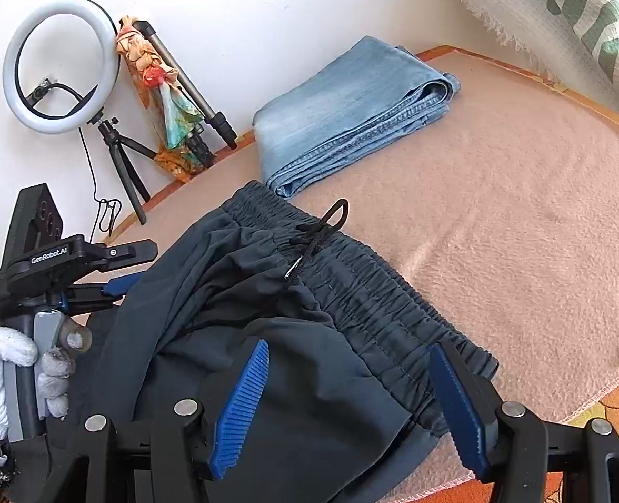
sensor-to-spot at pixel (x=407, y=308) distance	182 mm.
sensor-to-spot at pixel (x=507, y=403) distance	67 mm.
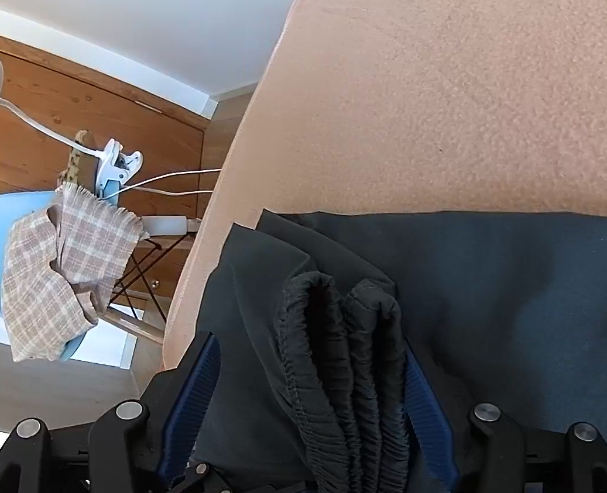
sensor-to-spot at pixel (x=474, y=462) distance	60 mm.
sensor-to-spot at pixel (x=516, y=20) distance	124 mm.
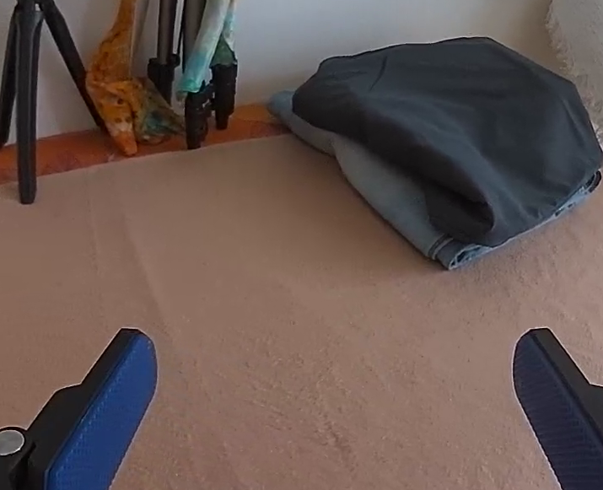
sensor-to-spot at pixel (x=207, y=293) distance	366 mm.
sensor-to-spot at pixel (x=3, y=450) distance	72 mm.
